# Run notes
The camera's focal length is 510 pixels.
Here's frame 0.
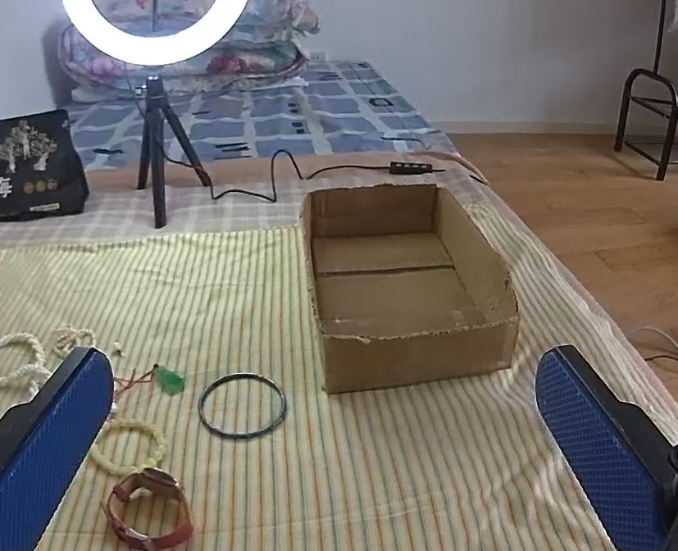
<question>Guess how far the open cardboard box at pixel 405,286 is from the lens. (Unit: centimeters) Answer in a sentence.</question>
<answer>The estimated depth of the open cardboard box at pixel 405,286 from the camera is 50.8 cm.</answer>
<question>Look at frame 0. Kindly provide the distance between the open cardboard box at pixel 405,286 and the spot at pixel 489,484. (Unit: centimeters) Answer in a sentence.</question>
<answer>The distance separating the open cardboard box at pixel 405,286 and the spot at pixel 489,484 is roughly 23.5 cm.</answer>
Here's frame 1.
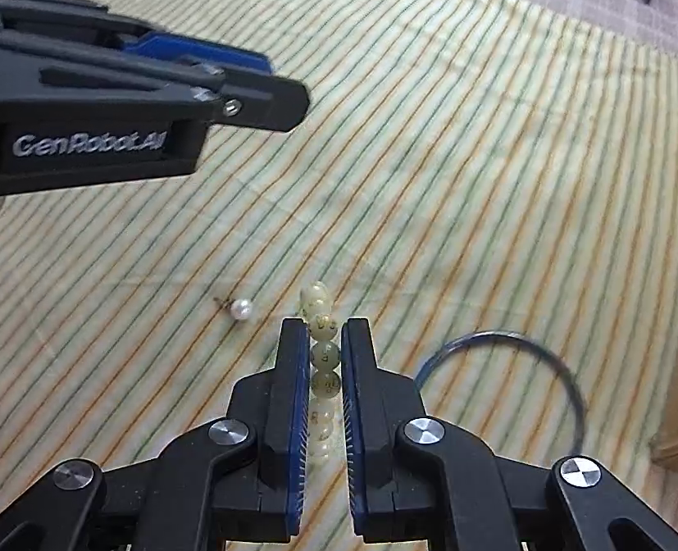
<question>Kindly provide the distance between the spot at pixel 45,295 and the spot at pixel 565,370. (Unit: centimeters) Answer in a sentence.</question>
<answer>The spot at pixel 45,295 and the spot at pixel 565,370 are 21.8 cm apart.</answer>
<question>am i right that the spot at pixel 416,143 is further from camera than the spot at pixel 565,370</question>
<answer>Yes</answer>
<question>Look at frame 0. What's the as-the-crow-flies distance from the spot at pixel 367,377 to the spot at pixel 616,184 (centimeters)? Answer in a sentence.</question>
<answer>distance from the spot at pixel 367,377 to the spot at pixel 616,184 is roughly 155.1 cm</answer>
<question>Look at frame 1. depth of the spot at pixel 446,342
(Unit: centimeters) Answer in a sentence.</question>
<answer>Looking through the camera, the spot at pixel 446,342 is about 18.7 cm away.</answer>
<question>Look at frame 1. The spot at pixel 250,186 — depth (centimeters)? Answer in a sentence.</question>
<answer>The estimated depth of the spot at pixel 250,186 from the camera is 22.3 cm.</answer>
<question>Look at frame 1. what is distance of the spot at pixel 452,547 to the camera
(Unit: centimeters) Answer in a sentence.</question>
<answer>Measured from the camera, the spot at pixel 452,547 is 5.5 cm away.</answer>
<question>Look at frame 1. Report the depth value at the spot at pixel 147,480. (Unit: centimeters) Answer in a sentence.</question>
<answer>The picture puts the spot at pixel 147,480 at a depth of 6.6 cm.</answer>
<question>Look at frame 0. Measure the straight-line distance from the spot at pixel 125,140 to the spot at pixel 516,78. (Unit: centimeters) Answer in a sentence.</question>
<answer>The distance of the spot at pixel 125,140 from the spot at pixel 516,78 is about 158.6 cm.</answer>
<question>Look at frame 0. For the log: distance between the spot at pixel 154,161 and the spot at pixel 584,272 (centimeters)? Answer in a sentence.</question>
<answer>The spot at pixel 154,161 and the spot at pixel 584,272 sit about 97.8 cm from each other.</answer>
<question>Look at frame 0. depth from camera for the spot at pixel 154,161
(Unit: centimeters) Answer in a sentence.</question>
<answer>The spot at pixel 154,161 lies at roughly 62.3 cm from the camera.</answer>
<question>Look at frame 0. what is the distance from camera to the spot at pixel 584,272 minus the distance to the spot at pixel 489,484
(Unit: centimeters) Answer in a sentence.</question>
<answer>The additional distance from the camera to the spot at pixel 584,272, beyond the spot at pixel 489,484, is 79.2 cm.</answer>
